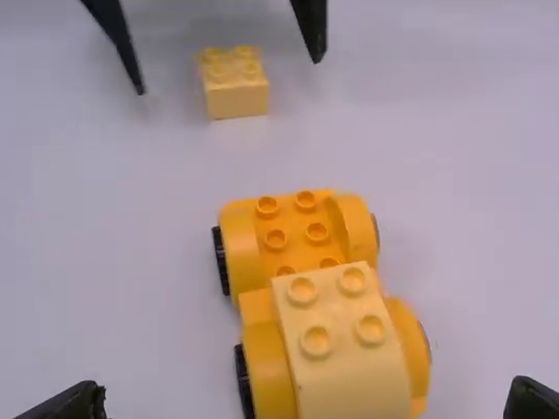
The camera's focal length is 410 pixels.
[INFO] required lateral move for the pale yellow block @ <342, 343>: Right
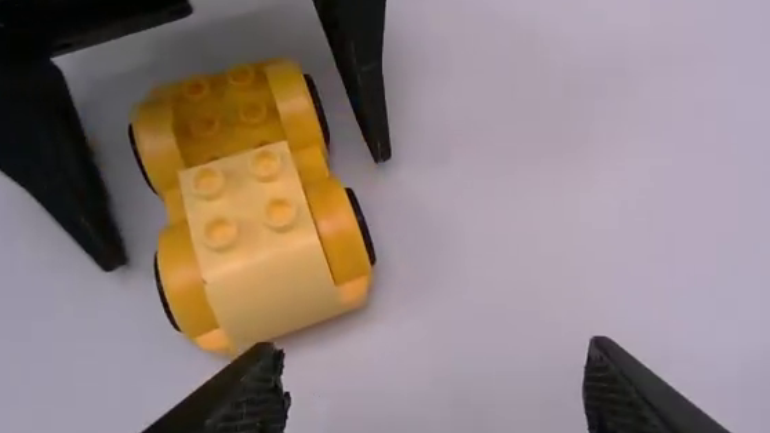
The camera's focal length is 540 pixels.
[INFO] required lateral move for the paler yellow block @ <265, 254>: Left
